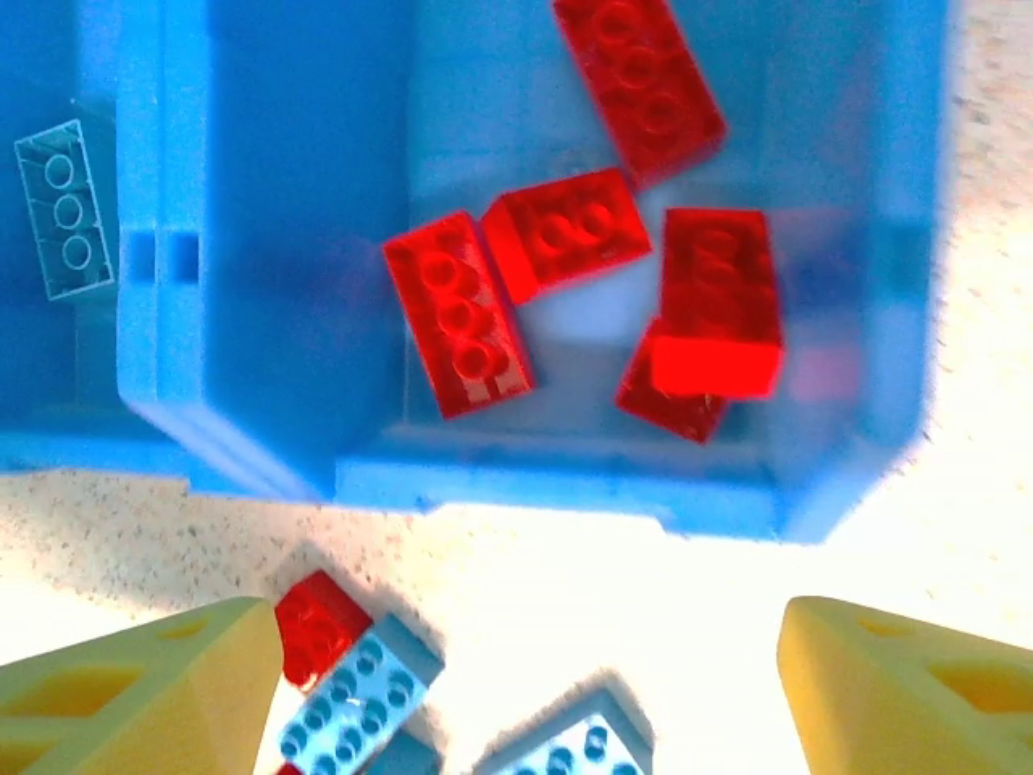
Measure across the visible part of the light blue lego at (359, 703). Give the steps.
Physical span ~ 3.2 cm
Endpoints: (328, 676), (393, 734)
Span in pixels = sqrt((393 - 328)**2 + (734 - 676)**2) = 87 px
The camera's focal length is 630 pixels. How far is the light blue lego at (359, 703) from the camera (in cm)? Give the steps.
Depth = focal length * physical span / span in pixels = 630 * 3.2 / 87 = 23.2 cm
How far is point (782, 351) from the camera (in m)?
0.163
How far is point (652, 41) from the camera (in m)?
0.199
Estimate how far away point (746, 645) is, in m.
0.223
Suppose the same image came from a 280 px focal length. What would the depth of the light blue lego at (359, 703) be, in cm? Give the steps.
Depth = focal length * physical span / span in pixels = 280 * 3.2 / 87 = 10.3 cm
